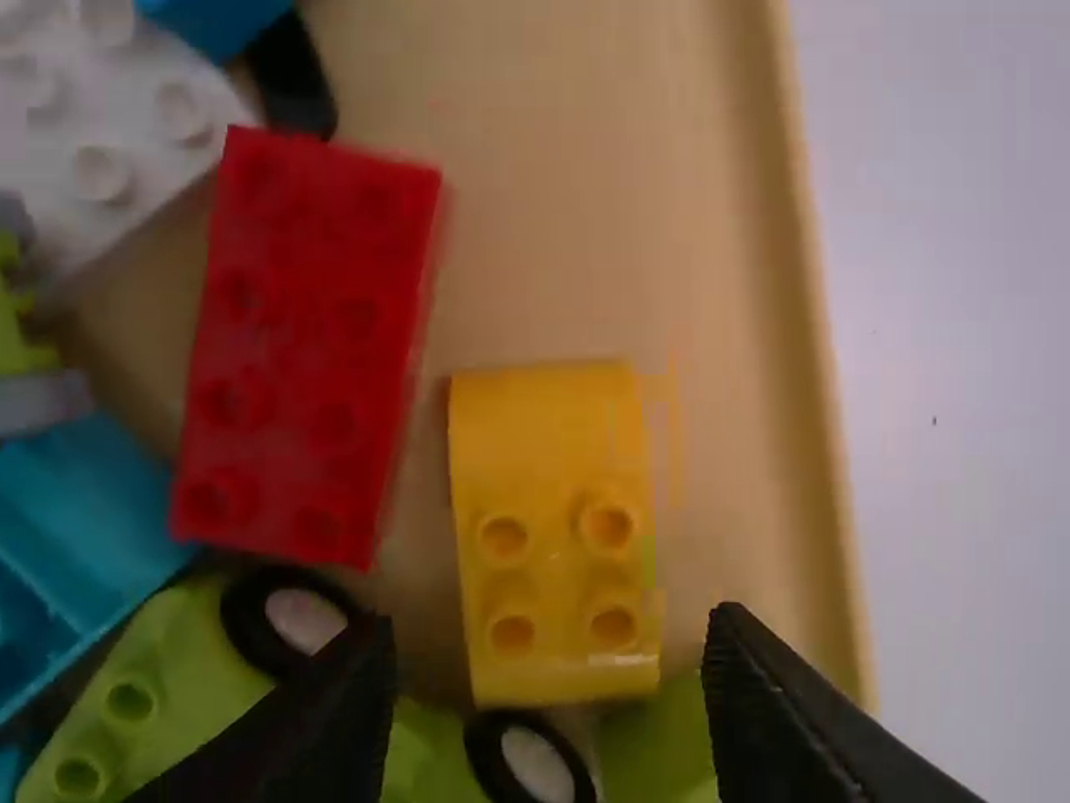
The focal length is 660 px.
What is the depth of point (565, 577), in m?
0.11
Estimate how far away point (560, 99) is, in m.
0.12
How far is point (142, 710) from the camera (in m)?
0.11
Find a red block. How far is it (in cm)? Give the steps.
Pixel: (301, 343)
Endpoints: (276, 556), (335, 144)
Apparent size = sqrt((335 - 276)^2 + (556 - 144)^2) = 416 px
Physical size ≈ 6.4 cm
Depth = focal length * physical size / apparent size = 660 * 6.4 / 416 = 10.2 cm
